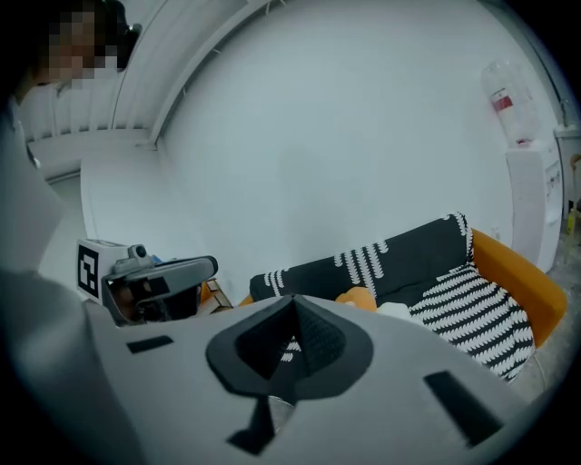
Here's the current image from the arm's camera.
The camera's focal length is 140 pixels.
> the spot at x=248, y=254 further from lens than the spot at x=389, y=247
yes
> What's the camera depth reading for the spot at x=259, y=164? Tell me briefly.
87.2 centimetres, roughly.
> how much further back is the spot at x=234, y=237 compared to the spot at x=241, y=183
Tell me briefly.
The spot at x=234, y=237 is 18.6 centimetres farther back.
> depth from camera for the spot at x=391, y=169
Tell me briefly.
Depth: 58.7 centimetres.
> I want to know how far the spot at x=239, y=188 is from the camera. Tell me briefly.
The spot at x=239, y=188 sits about 99.2 centimetres away.
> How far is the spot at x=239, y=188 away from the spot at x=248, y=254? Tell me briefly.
Close to 56.1 centimetres.
